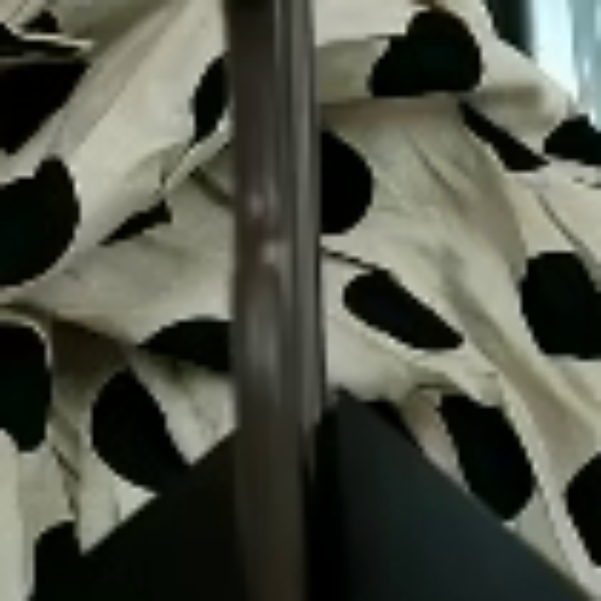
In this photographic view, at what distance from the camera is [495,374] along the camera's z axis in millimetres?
277

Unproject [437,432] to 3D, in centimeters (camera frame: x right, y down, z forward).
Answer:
(2.8, 2.6, 27.9)

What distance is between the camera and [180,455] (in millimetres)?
281

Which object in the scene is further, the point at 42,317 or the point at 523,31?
the point at 523,31

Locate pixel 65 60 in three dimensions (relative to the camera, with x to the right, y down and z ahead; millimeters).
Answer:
(-46, -47, 268)

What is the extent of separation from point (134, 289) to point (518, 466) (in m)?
0.084

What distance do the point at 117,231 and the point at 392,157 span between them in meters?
0.063

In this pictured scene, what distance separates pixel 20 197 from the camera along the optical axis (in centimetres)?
23.1

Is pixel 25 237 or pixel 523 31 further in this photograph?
pixel 523 31

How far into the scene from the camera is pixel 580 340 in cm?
29.1

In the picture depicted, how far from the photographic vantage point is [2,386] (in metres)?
0.259

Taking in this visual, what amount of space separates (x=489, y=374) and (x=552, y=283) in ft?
0.096

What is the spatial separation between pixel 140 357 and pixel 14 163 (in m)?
0.058

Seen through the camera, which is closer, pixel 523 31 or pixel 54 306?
pixel 54 306

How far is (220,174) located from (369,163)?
3.2 centimetres

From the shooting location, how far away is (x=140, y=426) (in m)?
0.280

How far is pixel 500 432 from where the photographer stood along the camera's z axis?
0.278 meters

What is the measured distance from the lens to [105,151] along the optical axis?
0.750ft

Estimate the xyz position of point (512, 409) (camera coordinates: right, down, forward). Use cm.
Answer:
(4.2, 2.2, 27.6)

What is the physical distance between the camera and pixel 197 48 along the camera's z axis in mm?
237

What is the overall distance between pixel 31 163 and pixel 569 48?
0.189m
